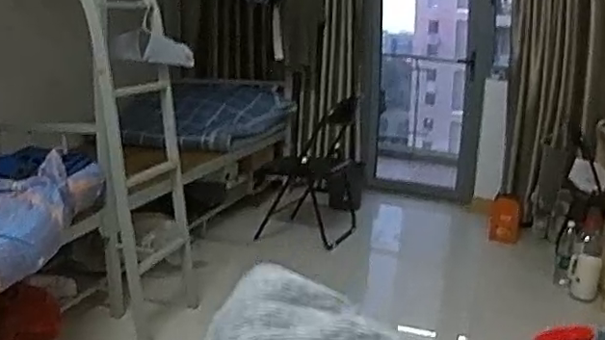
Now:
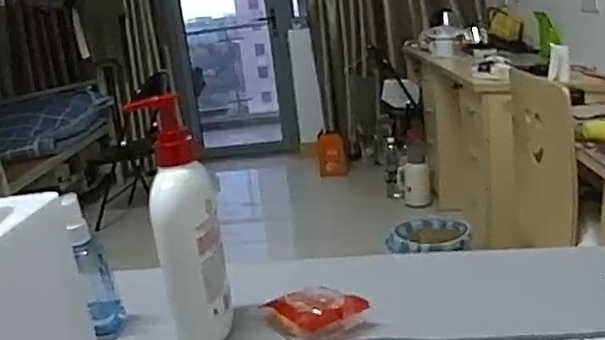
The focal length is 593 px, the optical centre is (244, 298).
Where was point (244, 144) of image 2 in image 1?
[415, 182]
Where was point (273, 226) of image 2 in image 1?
[436, 285]
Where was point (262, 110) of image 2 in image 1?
[442, 153]
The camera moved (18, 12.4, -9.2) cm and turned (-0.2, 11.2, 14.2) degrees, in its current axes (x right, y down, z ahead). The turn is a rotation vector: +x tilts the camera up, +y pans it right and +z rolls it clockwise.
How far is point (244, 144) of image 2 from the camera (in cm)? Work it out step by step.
Same point in image 1: (415, 182)
Lens distortion: too large to triangulate
Estimated depth ≈ 409.8 cm
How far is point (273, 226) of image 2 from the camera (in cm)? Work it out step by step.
Same point in image 1: (436, 285)
Lens distortion: too large to triangulate
Estimated depth ≈ 281.6 cm
